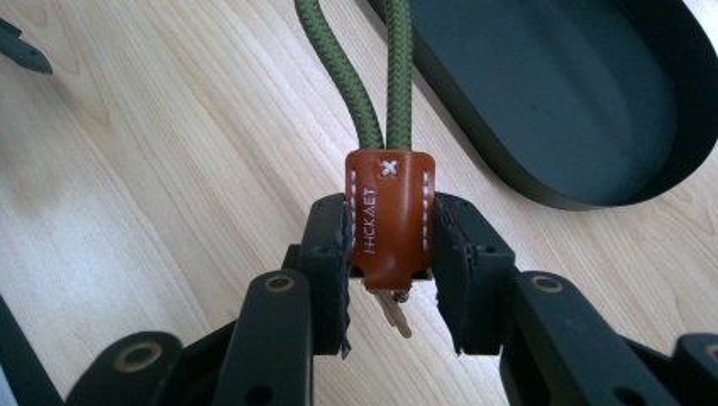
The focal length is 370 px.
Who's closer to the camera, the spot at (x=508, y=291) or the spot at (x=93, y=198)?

The spot at (x=508, y=291)

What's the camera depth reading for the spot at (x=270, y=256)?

222 mm

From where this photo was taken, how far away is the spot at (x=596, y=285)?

233 mm

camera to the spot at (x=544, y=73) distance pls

248 mm

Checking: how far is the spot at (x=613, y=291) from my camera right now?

233 mm

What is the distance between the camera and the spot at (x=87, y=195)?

220 mm

